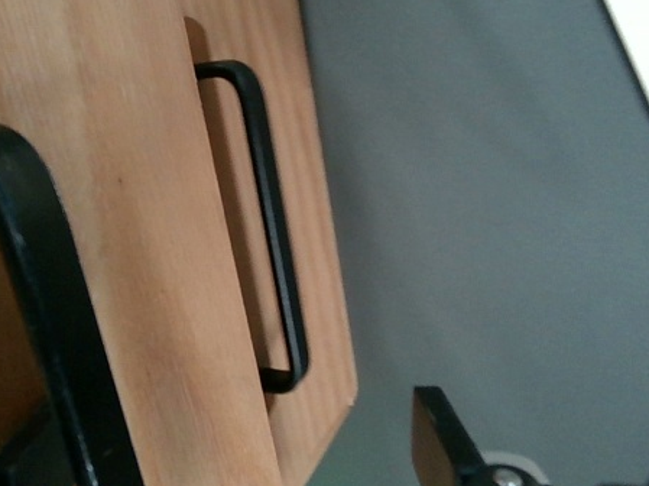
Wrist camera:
the surface at (489, 35) depth from viewpoint	316 mm.
the surface at (461, 10) camera depth	316 mm.
the surface at (461, 10) ↔ the surface at (273, 12) distance	109 mm.
which farther the surface at (103, 145) vs the surface at (291, 375)	The surface at (291, 375).
line length the surface at (291, 375) to the surface at (489, 35)	217 mm.
nearer item, the surface at (61, 128) vs the surface at (386, 22)	The surface at (61, 128).
